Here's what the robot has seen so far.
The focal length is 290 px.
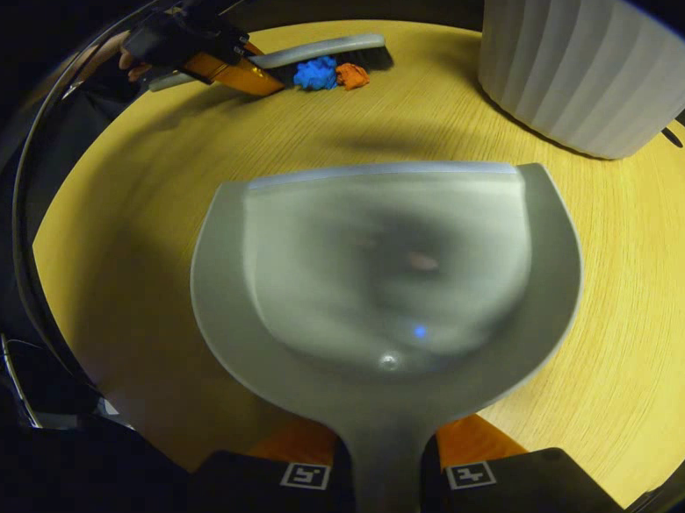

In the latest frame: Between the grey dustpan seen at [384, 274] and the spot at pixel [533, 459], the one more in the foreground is the spot at pixel [533, 459].
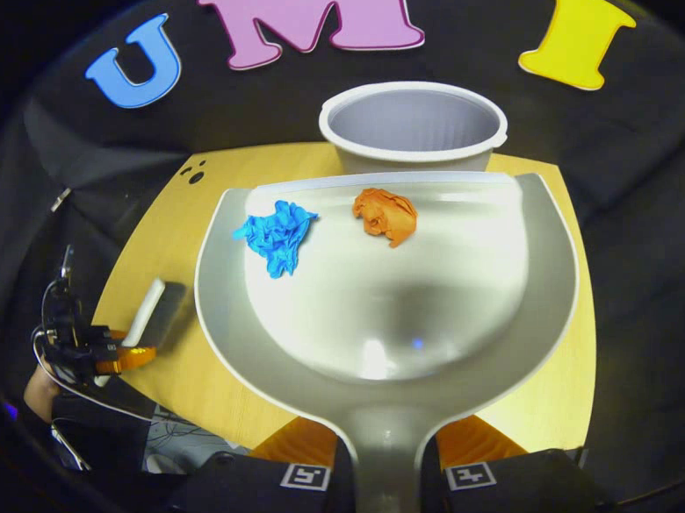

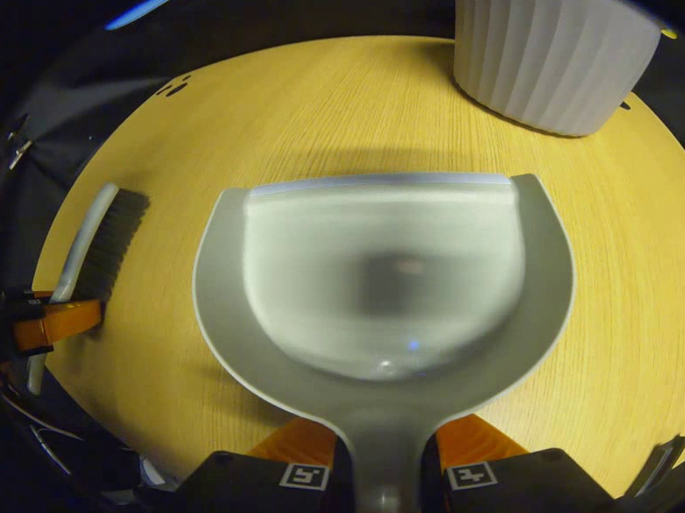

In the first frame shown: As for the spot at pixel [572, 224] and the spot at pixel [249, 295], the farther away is the spot at pixel [249, 295].
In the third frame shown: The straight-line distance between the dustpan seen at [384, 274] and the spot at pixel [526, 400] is 126 millimetres.
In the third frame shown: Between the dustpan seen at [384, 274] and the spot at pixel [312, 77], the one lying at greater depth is the spot at pixel [312, 77].
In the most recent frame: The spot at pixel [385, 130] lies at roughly 224 millimetres from the camera.
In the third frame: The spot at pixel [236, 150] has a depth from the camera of 246 millimetres.
